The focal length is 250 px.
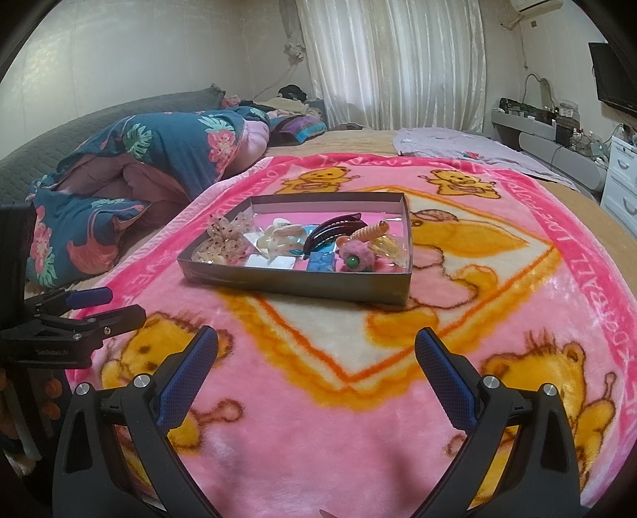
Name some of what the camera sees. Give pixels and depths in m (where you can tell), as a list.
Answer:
- folded blue floral quilt [139, 175]: 0.529 m
- shallow grey box [295, 283]: 0.258 m
- dark maroon hair clip [333, 231]: 0.346 m
- green bead [351, 260]: 0.270 m
- lilac cloth [470, 150]
- blue block [321, 261]: 0.273 m

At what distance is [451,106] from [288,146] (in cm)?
210.0

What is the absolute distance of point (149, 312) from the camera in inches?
10.62

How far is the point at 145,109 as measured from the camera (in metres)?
1.083

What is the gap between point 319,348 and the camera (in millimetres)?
206

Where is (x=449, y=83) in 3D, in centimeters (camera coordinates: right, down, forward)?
(145.9, -194.8, 182.7)

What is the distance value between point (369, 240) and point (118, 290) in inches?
16.69

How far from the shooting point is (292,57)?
208.5cm

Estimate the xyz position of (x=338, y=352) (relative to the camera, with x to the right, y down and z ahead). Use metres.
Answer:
(0.019, 0.077, 0.199)

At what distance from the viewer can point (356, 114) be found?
2389 millimetres

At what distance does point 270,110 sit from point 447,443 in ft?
7.779

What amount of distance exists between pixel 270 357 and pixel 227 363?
40 mm

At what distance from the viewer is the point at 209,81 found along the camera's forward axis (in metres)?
1.734

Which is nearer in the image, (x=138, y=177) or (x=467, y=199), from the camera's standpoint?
(x=467, y=199)

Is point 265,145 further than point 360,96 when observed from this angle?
No

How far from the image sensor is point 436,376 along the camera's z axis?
0.084m

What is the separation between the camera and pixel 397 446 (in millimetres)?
124

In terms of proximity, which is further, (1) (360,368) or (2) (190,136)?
(2) (190,136)
